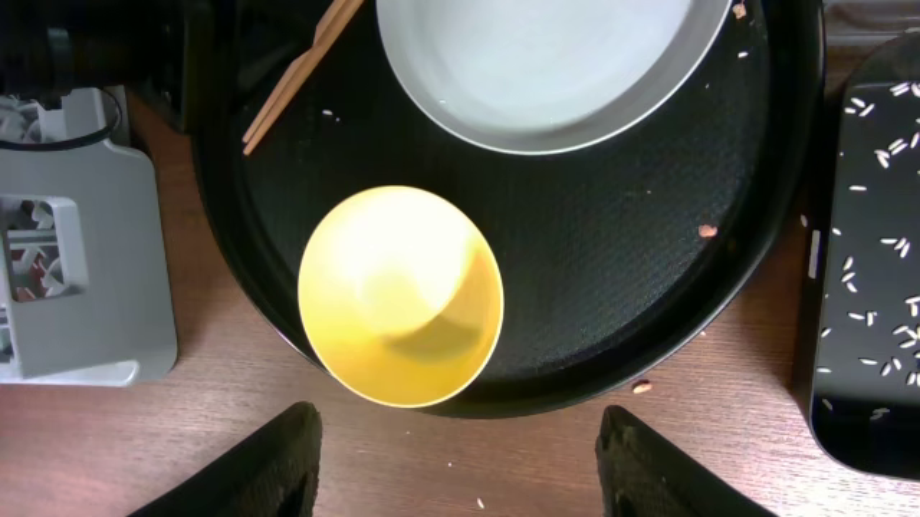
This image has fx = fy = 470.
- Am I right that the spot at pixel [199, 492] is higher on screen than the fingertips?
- no
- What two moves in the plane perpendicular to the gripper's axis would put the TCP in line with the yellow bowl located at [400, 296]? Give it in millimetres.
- left: 35 millimeters, then down: 70 millimeters
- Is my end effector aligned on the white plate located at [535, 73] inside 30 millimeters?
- no
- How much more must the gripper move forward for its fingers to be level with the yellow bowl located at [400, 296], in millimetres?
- around 178 millimeters
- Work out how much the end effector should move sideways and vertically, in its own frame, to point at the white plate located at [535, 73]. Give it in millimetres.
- right: 44 millimeters, then up: 56 millimeters
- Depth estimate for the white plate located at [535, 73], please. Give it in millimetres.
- around 267 millimeters
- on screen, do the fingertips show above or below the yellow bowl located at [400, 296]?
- below
